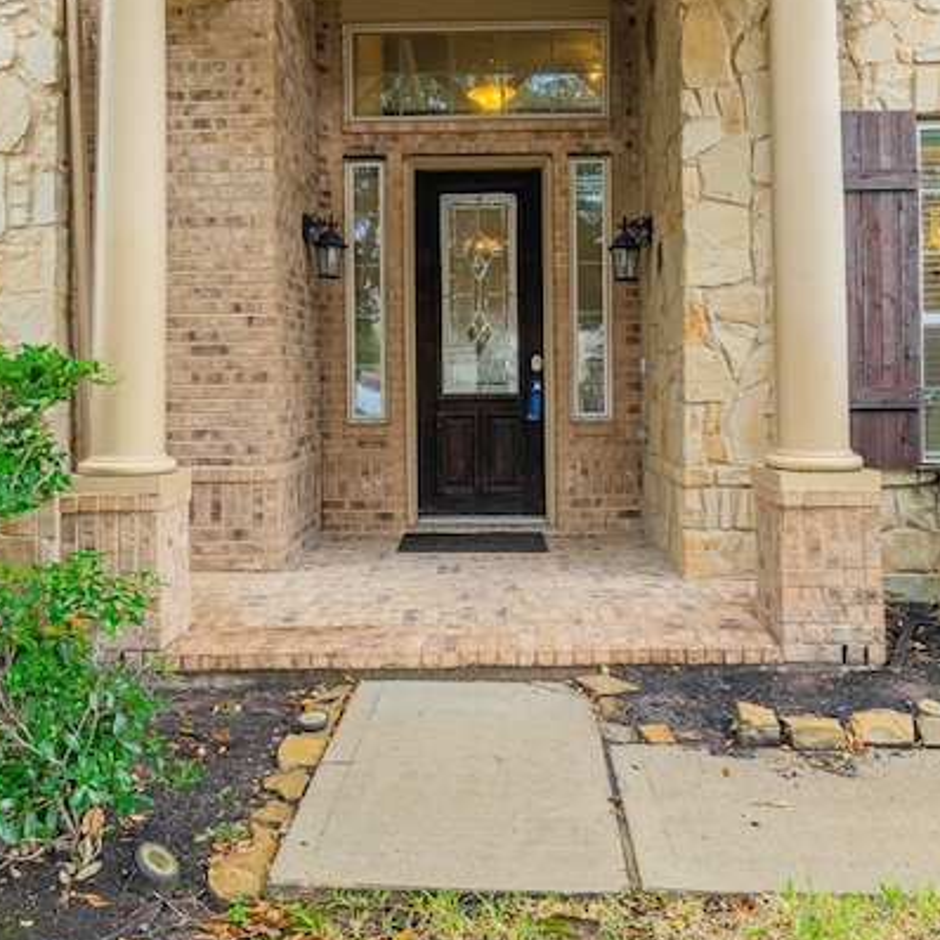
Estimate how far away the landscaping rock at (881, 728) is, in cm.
340.0
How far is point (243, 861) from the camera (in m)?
2.531
